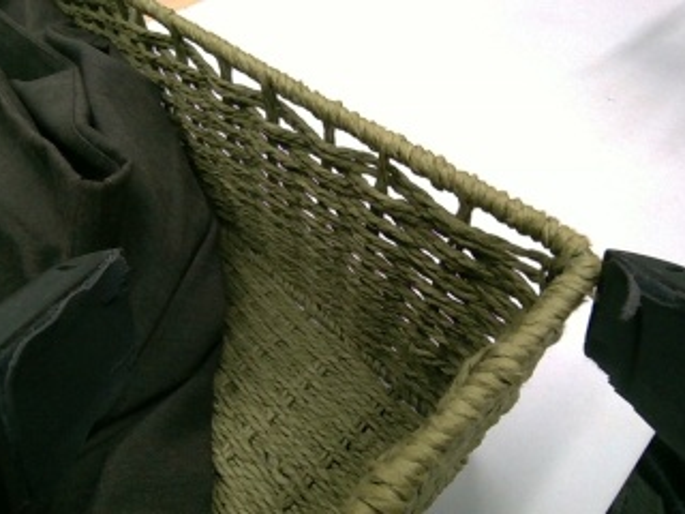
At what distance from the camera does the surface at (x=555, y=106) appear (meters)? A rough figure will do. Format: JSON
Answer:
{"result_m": 0.34}
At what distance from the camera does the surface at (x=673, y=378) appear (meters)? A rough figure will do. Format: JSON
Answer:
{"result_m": 0.07}
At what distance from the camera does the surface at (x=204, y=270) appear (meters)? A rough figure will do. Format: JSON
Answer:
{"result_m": 0.19}
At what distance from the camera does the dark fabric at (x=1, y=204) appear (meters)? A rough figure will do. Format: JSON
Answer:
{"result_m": 0.16}
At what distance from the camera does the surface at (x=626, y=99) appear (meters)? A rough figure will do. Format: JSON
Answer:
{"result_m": 0.35}
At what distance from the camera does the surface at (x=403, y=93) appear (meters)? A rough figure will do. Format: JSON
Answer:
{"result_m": 0.35}
